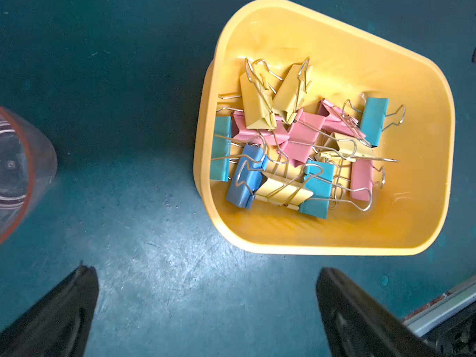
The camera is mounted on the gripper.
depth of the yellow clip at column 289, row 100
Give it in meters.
0.213 m
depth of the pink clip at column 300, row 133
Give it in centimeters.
22.1 cm
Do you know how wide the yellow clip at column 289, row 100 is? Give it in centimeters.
2.4 cm
